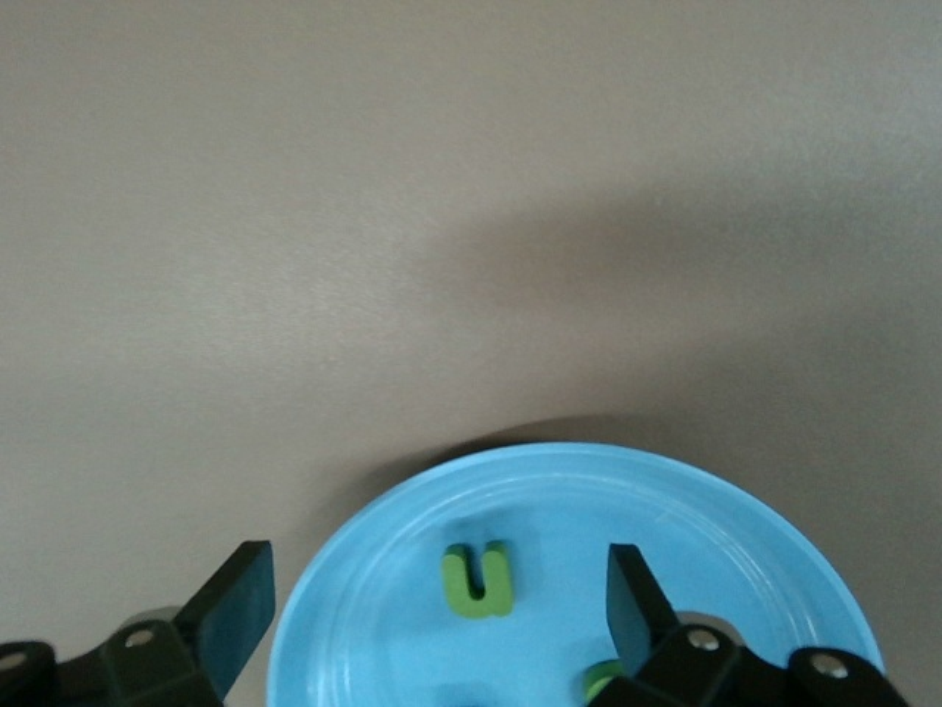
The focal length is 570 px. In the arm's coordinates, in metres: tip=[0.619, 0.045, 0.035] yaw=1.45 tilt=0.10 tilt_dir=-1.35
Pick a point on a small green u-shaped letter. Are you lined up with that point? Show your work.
Small green u-shaped letter: at (468, 600)
Where the gripper would land: (454, 528)
Offset right in the image: about 0.006 m
Offset up in the image: about -0.022 m
Image right, in the arm's axes = (cos(yaw), sin(yaw)) = (cos(1.45), sin(1.45)) = (0.121, 0.993)
Image up, in the arm's axes = (-sin(yaw), cos(yaw)) = (-0.993, 0.121)
Move = offset right * image right + offset up * image up = 0.006 * (0.121, 0.993) + (-0.022) * (-0.993, 0.121) = (0.023, 0.003) m
Target = tip + move = (0.619, 0.045) + (0.023, 0.003) = (0.642, 0.048) m
Length of the move = sqrt(0.023^2 + 0.003^2) = 0.023 m
Lined up (within 0.02 m)? 0.023 >= 0.02, so no
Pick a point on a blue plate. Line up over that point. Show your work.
Blue plate: at (371, 637)
Where the gripper would land: (454, 528)
Offset right in the image: about -0.031 m
Offset up in the image: about -0.043 m
Image right, in the arm's axes = (cos(yaw), sin(yaw)) = (cos(1.45), sin(1.45)) = (0.121, 0.993)
Image up, in the arm's axes = (-sin(yaw), cos(yaw)) = (-0.993, 0.121)
Move = offset right * image right + offset up * image up = -0.031 * (0.121, 0.993) + (-0.043) * (-0.993, 0.121) = (0.039, -0.036) m
Target = tip + move = (0.619, 0.045) + (0.039, -0.036) = (0.658, 0.009) m
Length of the move = sqrt(0.039^2 + (-0.036)^2) = 0.053 m
Lined up to begin with (within 0.02 m)? 0.053 >= 0.02, so no
